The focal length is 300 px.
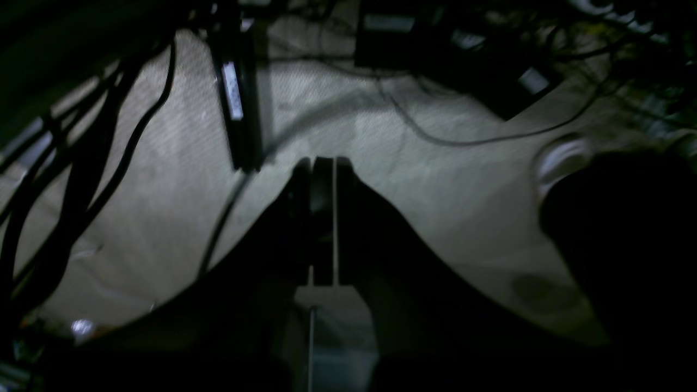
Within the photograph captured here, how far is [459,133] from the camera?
0.555 metres

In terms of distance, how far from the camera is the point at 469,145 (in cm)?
57.1

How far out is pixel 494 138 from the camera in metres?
0.562

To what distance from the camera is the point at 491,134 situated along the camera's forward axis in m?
0.555
